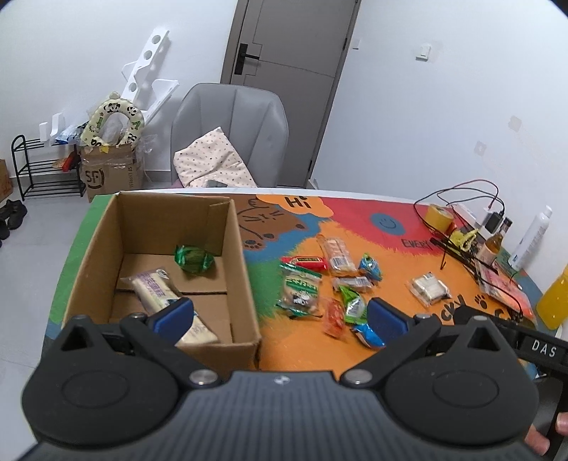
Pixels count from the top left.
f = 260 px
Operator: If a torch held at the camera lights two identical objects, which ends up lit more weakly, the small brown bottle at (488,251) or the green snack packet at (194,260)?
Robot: the small brown bottle
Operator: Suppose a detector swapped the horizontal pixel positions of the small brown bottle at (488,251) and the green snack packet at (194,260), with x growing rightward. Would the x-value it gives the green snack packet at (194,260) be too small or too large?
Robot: too large
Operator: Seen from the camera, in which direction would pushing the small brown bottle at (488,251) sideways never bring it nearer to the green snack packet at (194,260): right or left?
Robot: right
